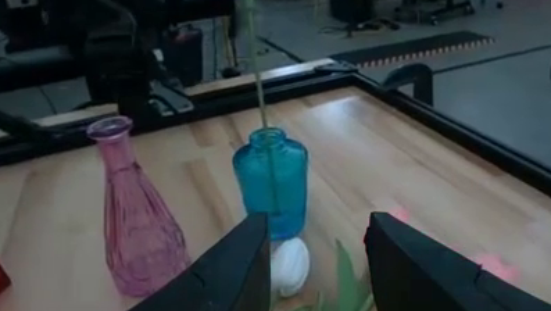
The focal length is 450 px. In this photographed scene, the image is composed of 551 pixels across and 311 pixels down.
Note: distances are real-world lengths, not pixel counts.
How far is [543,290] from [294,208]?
206mm

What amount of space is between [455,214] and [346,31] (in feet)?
13.172

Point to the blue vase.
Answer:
[271,183]

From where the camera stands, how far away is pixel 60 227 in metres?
0.480

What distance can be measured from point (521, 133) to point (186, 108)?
205.3cm

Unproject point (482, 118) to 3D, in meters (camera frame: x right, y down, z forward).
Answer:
(1.124, -0.200, 2.426)

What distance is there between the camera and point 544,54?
126.69 inches

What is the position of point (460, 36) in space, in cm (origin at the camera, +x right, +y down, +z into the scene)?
(158.2, -101.7, 382.3)

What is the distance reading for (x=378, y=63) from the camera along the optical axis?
11.090 feet

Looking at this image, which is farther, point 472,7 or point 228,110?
point 472,7

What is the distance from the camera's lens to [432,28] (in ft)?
13.846

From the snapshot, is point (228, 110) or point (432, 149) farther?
point (228, 110)

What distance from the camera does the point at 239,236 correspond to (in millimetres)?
89

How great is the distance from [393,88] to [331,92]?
0.374 ft

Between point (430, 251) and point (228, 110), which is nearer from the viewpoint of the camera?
point (430, 251)

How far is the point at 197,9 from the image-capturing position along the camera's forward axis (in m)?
1.053

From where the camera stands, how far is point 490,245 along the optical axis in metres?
0.383

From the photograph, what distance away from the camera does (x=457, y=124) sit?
572 millimetres
